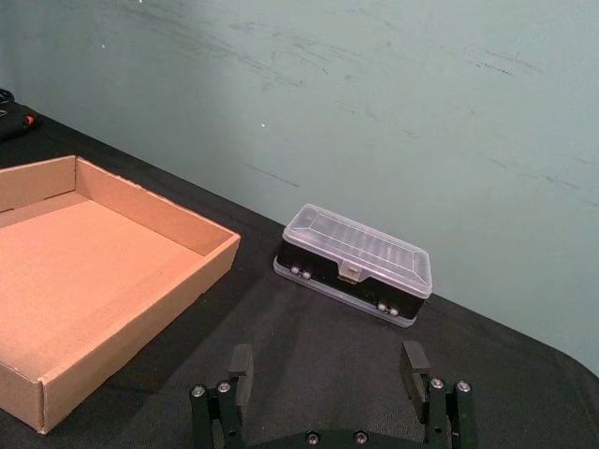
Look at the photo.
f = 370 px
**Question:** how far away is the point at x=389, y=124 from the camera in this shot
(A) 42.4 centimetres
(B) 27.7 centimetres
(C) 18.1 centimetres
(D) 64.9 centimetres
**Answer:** D

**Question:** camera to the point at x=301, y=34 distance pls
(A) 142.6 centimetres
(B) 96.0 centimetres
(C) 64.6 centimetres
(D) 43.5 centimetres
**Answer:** C

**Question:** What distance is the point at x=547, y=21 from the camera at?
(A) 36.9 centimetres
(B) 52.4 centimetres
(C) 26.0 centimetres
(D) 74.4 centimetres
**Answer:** B

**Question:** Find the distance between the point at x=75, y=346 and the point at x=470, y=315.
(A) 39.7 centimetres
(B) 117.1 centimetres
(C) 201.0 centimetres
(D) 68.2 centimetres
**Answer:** A

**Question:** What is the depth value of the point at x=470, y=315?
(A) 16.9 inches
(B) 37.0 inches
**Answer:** A

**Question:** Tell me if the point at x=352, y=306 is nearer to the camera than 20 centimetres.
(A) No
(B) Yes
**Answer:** A

